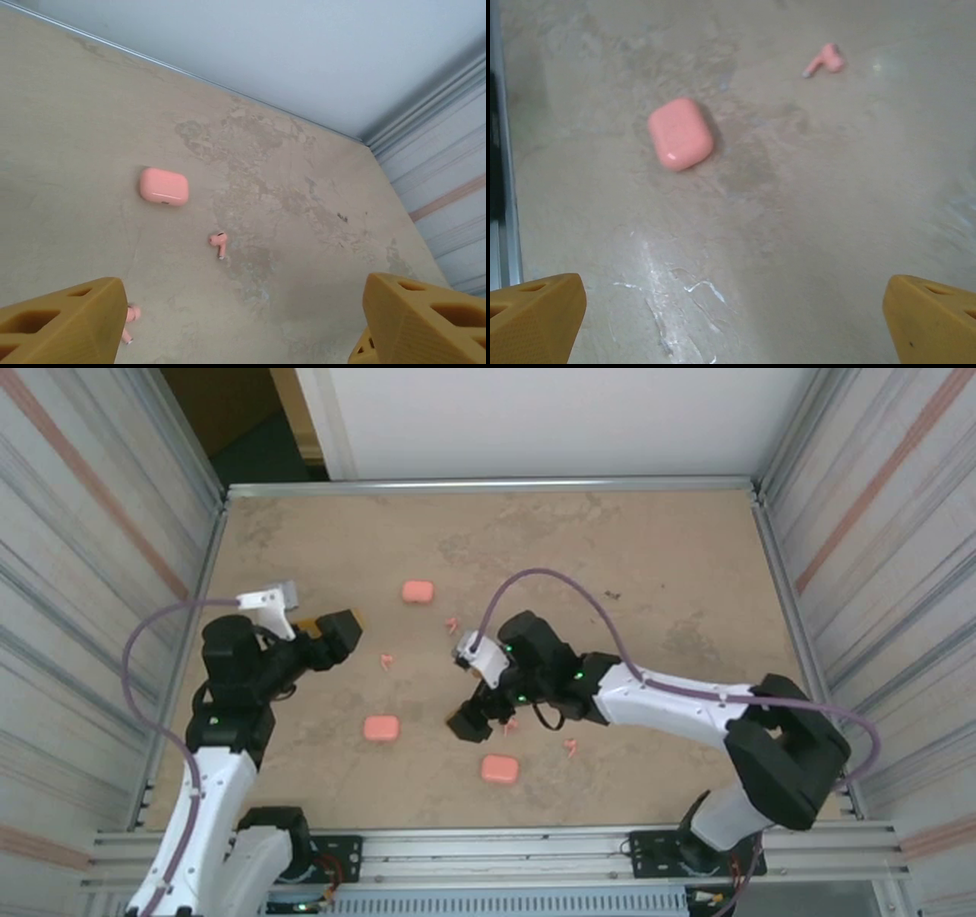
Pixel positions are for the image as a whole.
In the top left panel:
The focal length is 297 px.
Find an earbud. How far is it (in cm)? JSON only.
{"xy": [220, 243], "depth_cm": 36.4}
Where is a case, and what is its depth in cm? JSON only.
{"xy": [163, 186], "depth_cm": 35.1}
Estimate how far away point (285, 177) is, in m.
0.549
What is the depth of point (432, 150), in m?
0.825
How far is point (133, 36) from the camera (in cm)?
57.0
